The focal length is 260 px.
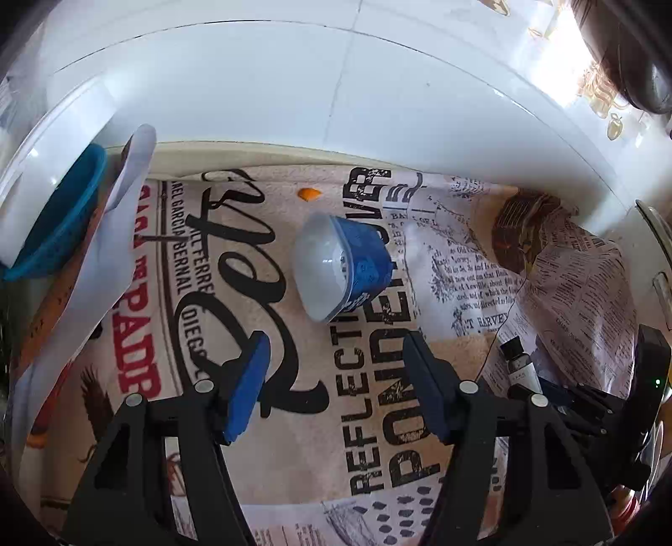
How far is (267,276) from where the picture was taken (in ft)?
0.64

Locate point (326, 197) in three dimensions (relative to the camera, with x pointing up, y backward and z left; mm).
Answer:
(75, -255, 10)

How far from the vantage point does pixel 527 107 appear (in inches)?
6.84

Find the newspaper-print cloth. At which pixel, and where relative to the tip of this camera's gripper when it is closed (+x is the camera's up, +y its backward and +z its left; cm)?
(294,420), offset (-6.0, -1.2, 2.6)

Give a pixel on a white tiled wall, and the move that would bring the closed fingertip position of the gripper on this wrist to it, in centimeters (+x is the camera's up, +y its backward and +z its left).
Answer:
(336, 84), offset (19.2, -4.6, 0.0)

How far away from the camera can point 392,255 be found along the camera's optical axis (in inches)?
9.26

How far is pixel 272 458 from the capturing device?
4.94 inches

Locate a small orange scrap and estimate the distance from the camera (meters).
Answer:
(309,194), 0.249 meters

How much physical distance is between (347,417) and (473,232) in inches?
10.09

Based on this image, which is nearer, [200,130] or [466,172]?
[200,130]

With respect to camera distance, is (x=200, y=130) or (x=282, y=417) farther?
(x=200, y=130)

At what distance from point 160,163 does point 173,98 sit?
69 millimetres

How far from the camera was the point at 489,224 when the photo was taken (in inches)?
11.57

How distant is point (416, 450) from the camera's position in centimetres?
14.4

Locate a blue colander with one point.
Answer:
(55, 219)

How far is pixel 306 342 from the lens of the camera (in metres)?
0.17

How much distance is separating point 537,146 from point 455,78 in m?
0.14

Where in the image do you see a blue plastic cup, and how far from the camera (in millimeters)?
(342,267), 144 millimeters

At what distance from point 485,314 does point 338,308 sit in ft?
0.54

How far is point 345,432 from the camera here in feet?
0.47

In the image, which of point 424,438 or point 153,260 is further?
point 153,260

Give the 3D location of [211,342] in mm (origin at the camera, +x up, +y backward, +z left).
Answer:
(-48, -157, 85)
